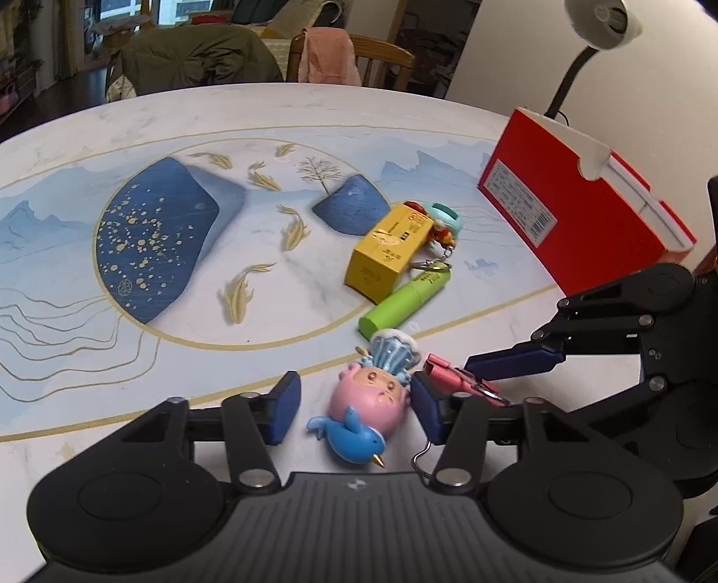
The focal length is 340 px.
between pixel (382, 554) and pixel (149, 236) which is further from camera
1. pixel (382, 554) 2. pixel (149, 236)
2.
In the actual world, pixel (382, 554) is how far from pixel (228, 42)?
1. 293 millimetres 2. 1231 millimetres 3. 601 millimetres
2.
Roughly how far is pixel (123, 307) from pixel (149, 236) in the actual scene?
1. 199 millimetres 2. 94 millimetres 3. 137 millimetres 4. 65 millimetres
4.
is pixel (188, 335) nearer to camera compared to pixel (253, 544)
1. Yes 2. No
2.
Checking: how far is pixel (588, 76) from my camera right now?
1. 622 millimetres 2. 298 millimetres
1.
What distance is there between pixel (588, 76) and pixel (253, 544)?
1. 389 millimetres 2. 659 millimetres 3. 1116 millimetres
3.
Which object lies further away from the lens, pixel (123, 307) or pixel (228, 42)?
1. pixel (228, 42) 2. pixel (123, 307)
1.
